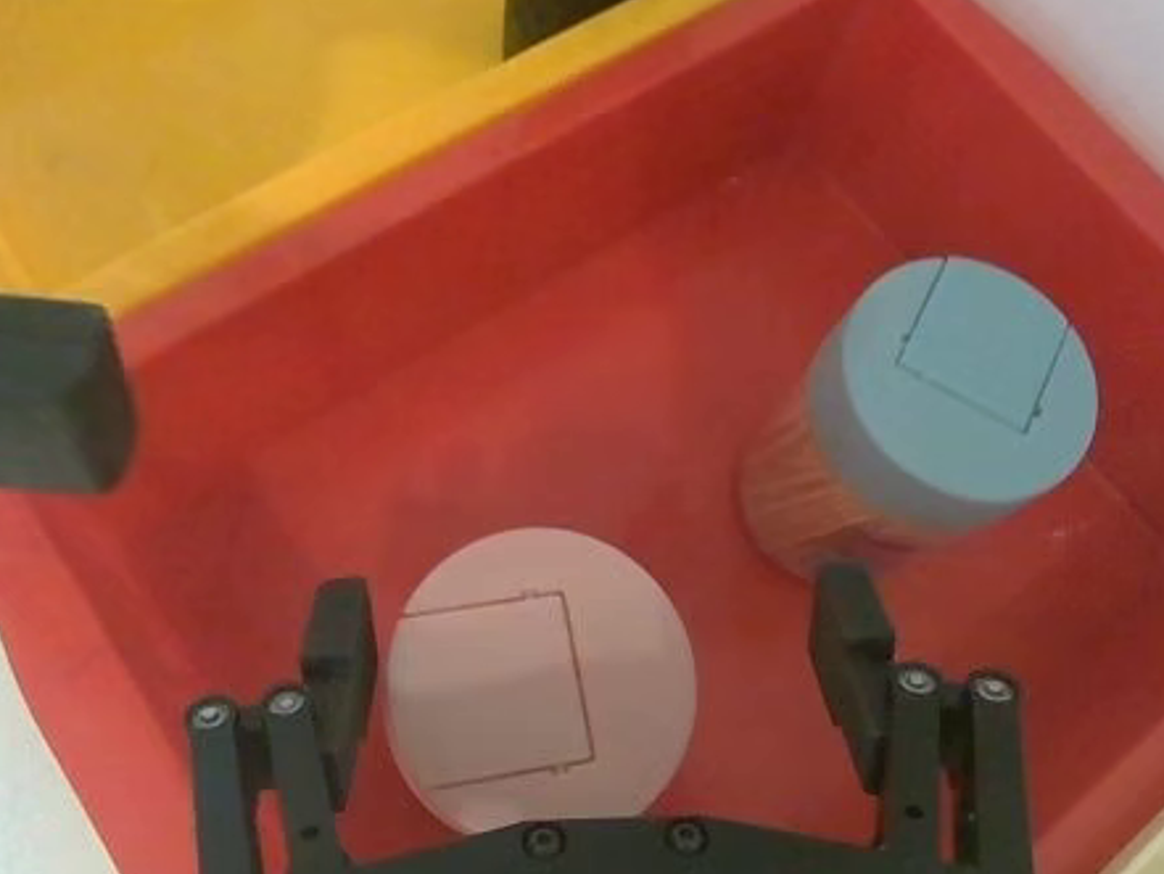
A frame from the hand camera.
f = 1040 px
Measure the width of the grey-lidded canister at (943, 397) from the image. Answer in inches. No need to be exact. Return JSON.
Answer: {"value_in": 2}
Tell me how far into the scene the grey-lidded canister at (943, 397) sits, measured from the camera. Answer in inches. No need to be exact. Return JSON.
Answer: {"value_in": 7}
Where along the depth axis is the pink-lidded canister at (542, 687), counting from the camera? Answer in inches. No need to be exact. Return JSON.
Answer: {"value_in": 6}
